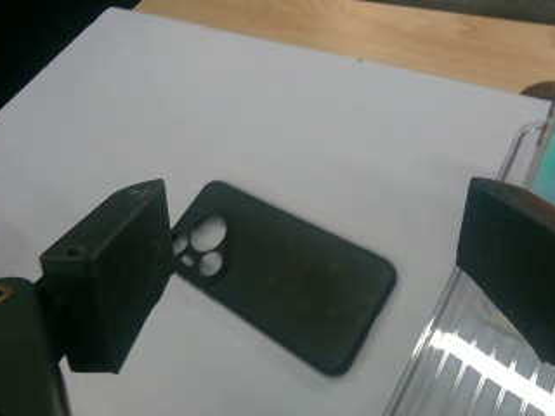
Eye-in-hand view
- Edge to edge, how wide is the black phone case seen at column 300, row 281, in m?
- 0.074 metres
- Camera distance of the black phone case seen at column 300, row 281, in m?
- 0.240 metres
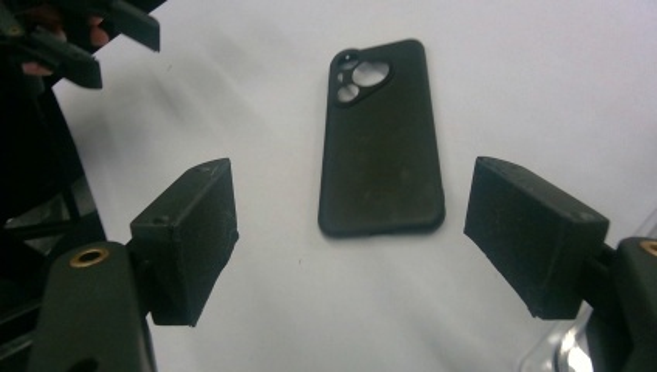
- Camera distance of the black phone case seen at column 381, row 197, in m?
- 0.208 metres
